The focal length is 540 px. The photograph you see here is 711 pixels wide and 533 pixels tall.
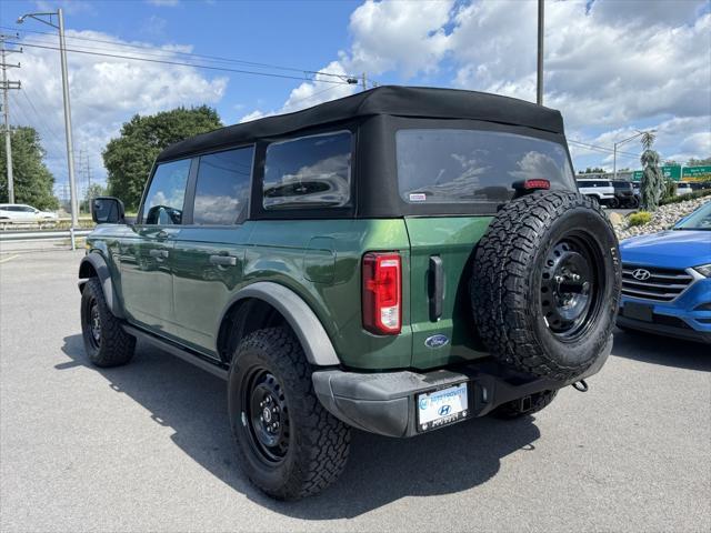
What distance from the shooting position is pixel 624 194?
3503cm

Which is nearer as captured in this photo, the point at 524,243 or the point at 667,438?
the point at 524,243

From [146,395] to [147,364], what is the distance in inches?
38.0

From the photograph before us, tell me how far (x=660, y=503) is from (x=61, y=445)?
3.58 meters

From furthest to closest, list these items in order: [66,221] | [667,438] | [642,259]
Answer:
[66,221] > [642,259] > [667,438]

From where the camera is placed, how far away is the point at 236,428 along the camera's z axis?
3.09m

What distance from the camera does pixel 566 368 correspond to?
254 cm

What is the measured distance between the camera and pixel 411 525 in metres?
2.60

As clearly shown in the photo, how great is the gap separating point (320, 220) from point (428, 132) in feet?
2.32

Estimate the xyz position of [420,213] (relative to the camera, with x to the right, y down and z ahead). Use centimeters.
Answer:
(31, -25, 254)

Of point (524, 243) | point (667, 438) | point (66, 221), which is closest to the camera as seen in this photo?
point (524, 243)

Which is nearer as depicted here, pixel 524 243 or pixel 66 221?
pixel 524 243

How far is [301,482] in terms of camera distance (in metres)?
2.65

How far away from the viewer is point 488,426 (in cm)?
377

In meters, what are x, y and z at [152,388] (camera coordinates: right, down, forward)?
(-1.76, 1.05, 4.65)

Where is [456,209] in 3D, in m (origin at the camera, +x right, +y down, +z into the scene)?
(0.50, -0.29, 2.69)

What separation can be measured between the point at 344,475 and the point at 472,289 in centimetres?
140

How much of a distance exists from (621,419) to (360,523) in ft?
7.21

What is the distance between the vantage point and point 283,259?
279 centimetres

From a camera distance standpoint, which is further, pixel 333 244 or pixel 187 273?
pixel 187 273

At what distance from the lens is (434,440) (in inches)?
141

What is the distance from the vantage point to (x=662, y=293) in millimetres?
5043

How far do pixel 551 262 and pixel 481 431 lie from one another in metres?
1.61
